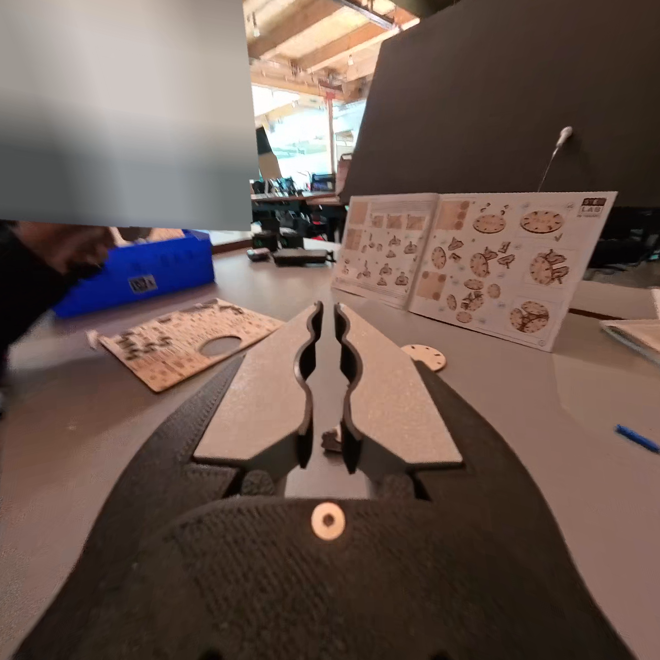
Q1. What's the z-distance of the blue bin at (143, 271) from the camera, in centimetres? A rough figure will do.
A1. The z-distance from the camera to the blue bin at (143, 271) is 51 centimetres.

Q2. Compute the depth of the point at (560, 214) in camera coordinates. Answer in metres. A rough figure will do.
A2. In this image, the depth of the point at (560, 214) is roughly 0.30 metres.

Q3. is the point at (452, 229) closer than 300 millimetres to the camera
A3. no

